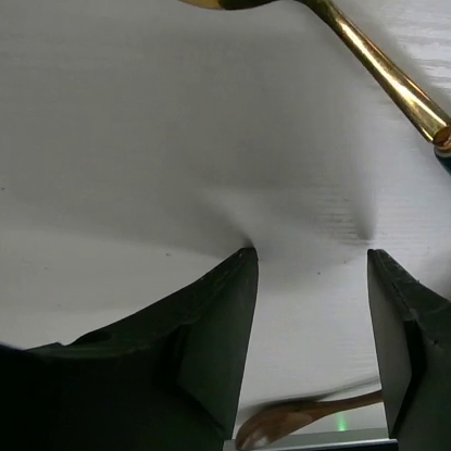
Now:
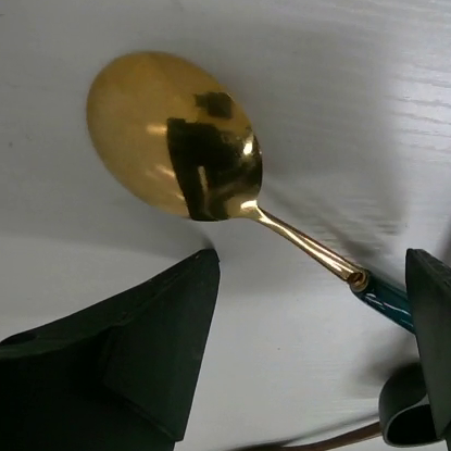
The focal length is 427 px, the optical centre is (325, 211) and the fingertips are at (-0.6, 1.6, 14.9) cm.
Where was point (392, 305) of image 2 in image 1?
out of view
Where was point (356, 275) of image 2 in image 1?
[448, 131]
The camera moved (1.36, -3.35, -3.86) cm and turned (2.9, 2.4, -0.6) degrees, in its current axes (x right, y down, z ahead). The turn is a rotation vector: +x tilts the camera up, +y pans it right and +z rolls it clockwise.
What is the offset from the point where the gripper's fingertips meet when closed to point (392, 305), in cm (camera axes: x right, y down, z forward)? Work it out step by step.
In image 1: out of view, so can't triangulate
Depth by eye ≈ 14.9 cm
Right of the camera = (x - centre x) × depth / focal length = (392 - 325) × 14.9 / 427 = 2.3 cm
Down from the camera = (y - centre y) × depth / focal length = (305 - 211) × 14.9 / 427 = 3.3 cm
From the fingertips = (right, down, depth) - fingertips = (2.3, 3.3, 14.9) - (-0.6, 1.6, 14.9) = (2.9, 1.7, 0.0) cm
Would closing now pinch that exact spot? maybe
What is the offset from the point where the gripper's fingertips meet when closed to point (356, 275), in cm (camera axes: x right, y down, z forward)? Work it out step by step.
In image 1: (448, 131)
Lens distortion: small
Without the rotation = (448, 131) rotated by (-2.9, -2.4, 0.6) degrees = (429, 155)
Shift in y = 155 - 275 = -120 px
Pixels from centre = 155 - 211 = -56 px
Depth = (focal length × move down - pixels from centre × move ahead) / shift = (427 × (-3.35) - (-56) × (-3.86)) / (-120) = (-1430.45 - 216.16) / (-120) = -1646.61 / (-120) = 13.7 cm
Right of the camera = (x - centre x) × depth / focal length = (356 - 325) × 13.7 / 427 = 1.0 cm
Down from the camera = (y - centre y) × depth / focal length = (275 - 211) × 13.7 / 427 = 2.1 cm
From the fingertips = (right, down, depth) - fingertips = (1.0, 2.1, 13.7) - (-0.6, 1.6, 14.9) = (1.6, 0.5, -1.2) cm
Would closing now pinch that exact spot? yes
